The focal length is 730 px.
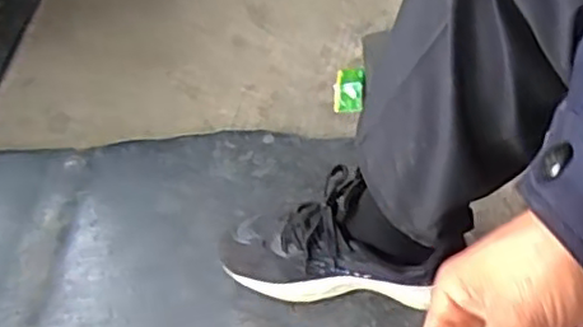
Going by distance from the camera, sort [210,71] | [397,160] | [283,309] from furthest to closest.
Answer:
[210,71] > [283,309] > [397,160]

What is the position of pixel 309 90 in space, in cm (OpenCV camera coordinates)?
(2.4, -8.9, 89.3)

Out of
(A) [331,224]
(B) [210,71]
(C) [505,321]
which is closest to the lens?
(C) [505,321]

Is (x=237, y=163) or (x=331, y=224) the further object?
(x=237, y=163)

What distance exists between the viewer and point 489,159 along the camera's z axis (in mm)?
533

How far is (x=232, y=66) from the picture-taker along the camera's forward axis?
0.93 m

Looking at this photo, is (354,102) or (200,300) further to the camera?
(354,102)

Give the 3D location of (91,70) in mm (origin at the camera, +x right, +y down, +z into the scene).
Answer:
(-251, -118, 964)

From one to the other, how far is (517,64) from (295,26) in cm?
52.8

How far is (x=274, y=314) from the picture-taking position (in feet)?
2.44

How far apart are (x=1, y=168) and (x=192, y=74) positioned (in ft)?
0.82

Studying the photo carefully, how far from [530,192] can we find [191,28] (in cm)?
70.2

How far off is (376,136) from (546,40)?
0.22 metres

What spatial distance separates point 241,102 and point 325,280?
27.4cm

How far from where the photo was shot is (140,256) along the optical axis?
80.3 cm

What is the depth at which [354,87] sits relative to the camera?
0.86m

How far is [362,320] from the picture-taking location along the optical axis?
716mm

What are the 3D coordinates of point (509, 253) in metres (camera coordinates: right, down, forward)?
(0.098, 0.041, 0.317)

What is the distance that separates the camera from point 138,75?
947mm

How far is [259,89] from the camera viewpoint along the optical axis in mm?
900

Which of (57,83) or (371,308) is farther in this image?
(57,83)

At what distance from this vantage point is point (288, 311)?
0.74 meters

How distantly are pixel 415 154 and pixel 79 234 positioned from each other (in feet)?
1.44
